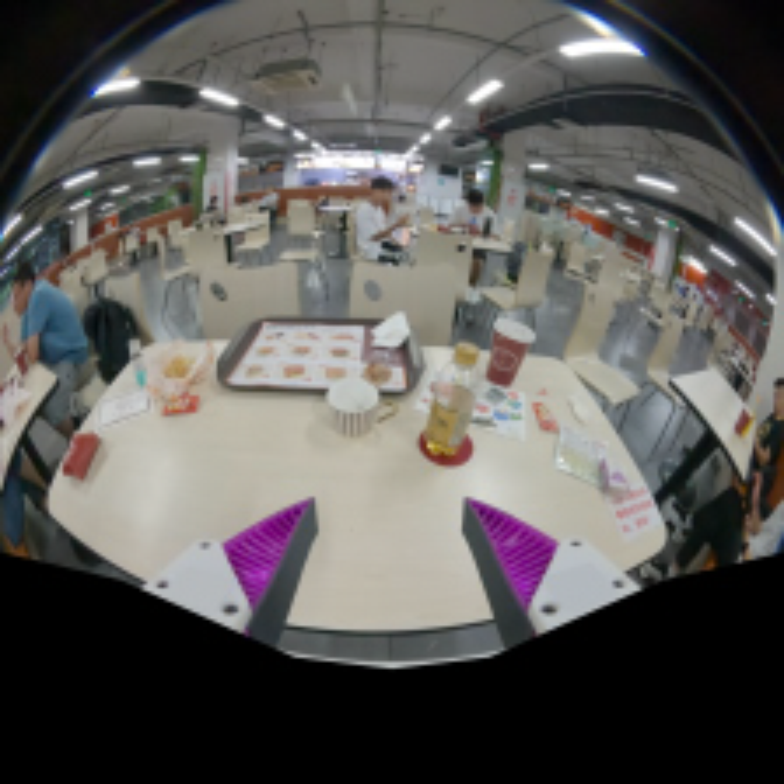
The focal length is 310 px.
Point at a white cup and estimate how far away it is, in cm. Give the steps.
Position in the image: (355, 404)
Edge pixels: (335, 385), (372, 422)
Size in pixels = sqrt((372 - 335)^2 + (422 - 385)^2) = 52 px
Actual size ≈ 8.4 cm
Distance = focal length * actual size / size in pixels = 310 * 8.4 / 52 = 50.1 cm
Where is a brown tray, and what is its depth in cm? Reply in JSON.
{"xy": [411, 355], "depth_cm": 63.8}
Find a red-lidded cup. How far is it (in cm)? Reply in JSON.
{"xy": [512, 341], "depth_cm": 55.4}
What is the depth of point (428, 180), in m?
6.264
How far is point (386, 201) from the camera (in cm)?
216.6
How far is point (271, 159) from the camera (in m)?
5.398
